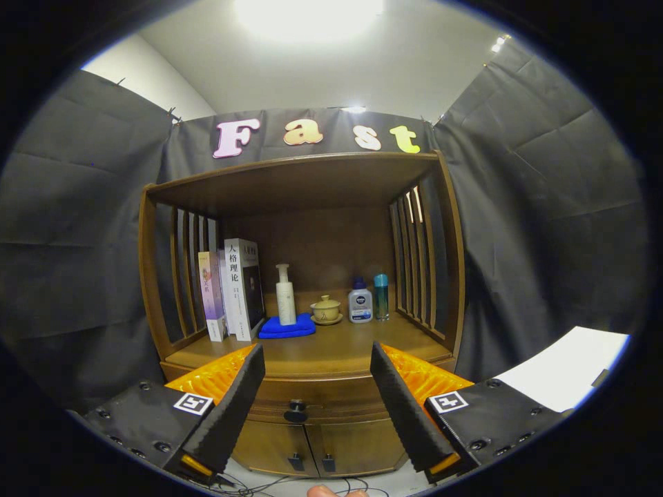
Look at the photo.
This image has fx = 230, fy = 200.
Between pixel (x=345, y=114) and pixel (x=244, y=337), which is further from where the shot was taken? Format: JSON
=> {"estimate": "pixel (x=345, y=114)"}
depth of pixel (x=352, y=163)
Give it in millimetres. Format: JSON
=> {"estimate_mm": 375}
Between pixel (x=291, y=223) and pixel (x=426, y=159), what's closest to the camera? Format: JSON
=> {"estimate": "pixel (x=426, y=159)"}
